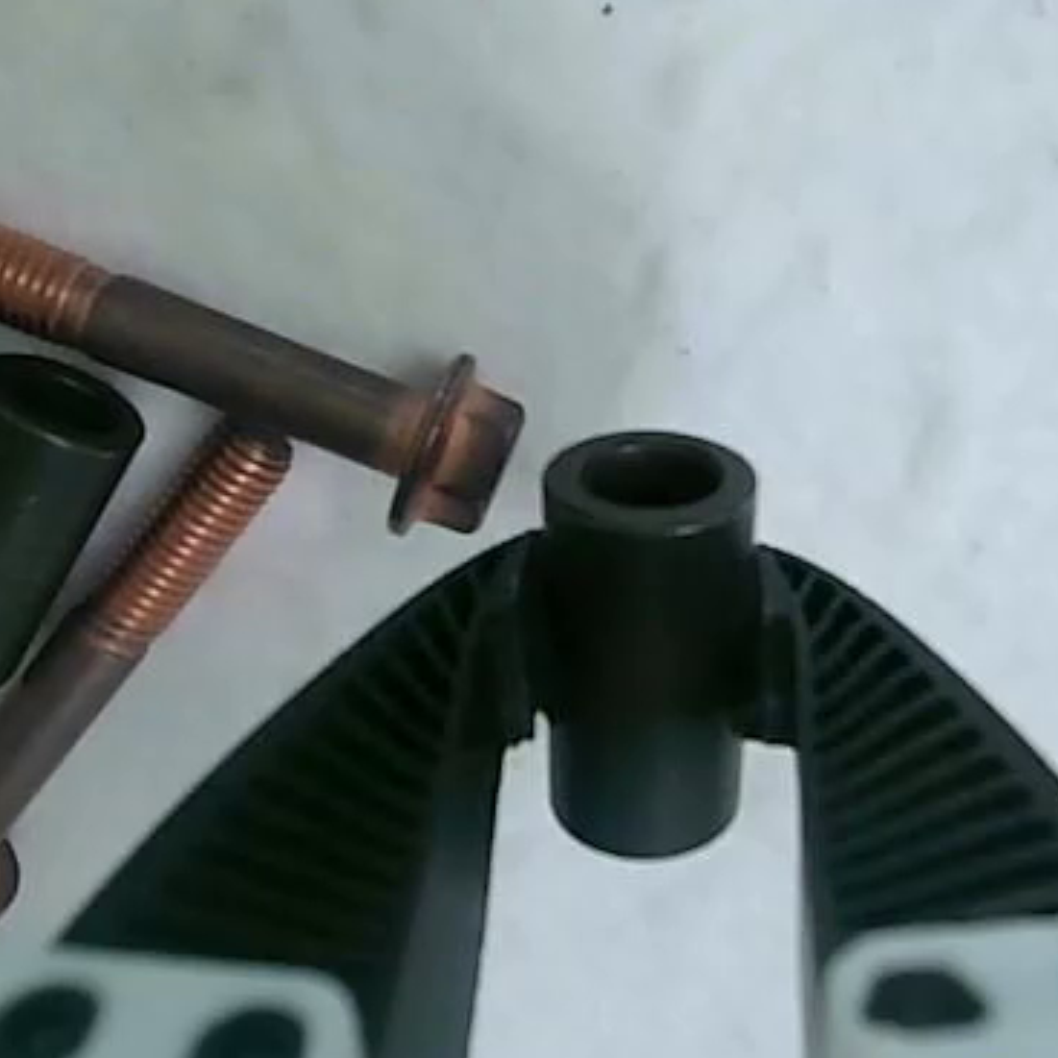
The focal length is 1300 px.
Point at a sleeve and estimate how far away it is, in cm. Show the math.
Location: (650, 704)
Edges: (632, 858), (663, 432)
Apparent span = √((663 − 632)² + (858 − 432)²) = 427 px
Real span ≈ 4.1 cm
Depth = focal length × real span ÷ apparent span = 1300 × 4.1 ÷ 427 = 12.5 cm
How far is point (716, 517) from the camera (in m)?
0.113
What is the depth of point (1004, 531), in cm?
15.4
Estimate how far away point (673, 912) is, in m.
0.168
